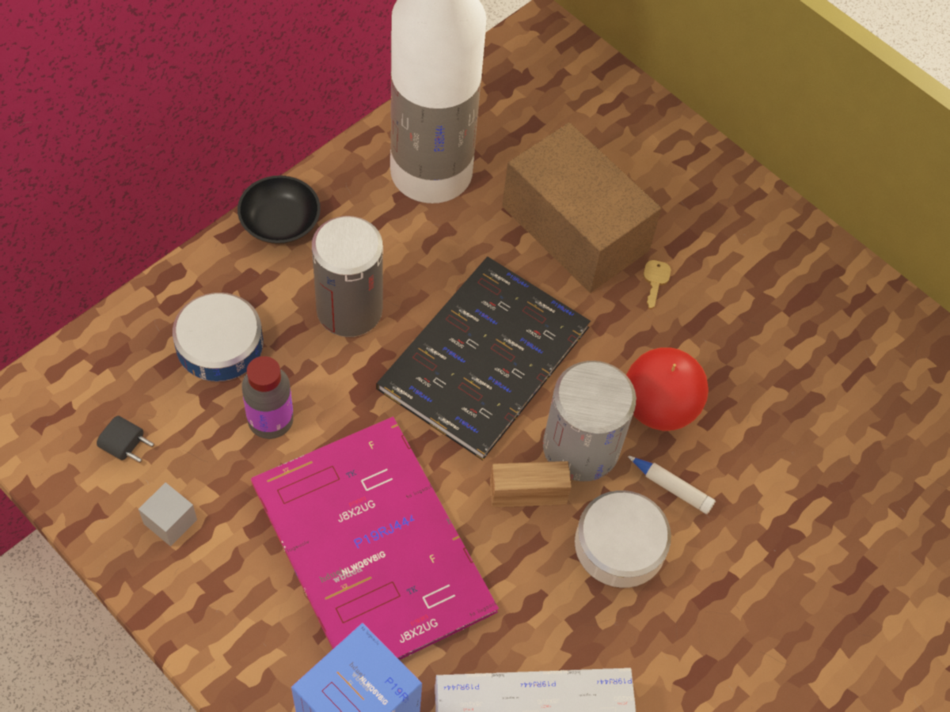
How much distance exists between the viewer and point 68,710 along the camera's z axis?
2012mm

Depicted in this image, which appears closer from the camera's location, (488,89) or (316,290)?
(316,290)

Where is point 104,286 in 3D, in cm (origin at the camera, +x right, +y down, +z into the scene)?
(-47.3, -8.8, 183.7)

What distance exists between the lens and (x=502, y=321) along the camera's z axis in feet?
4.707

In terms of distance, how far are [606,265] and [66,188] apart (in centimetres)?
63.9

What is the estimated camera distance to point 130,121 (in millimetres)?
1647

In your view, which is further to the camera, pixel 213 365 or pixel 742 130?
pixel 742 130

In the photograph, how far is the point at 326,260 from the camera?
1.329 m

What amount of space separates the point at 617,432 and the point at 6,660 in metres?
1.153

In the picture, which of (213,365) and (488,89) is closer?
(213,365)

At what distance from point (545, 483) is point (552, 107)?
477mm

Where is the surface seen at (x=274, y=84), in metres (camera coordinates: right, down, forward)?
(-0.252, -0.342, 1.809)

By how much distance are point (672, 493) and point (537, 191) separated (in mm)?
328

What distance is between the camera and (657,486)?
136.9 centimetres

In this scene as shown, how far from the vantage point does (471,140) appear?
1.462 metres

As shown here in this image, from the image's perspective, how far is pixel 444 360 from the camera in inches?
55.47

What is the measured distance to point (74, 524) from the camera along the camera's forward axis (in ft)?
4.320

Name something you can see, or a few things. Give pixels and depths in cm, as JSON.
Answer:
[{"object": "marker", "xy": [675, 485], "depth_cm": 135.4}, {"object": "charger", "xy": [122, 438], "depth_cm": 134.1}]
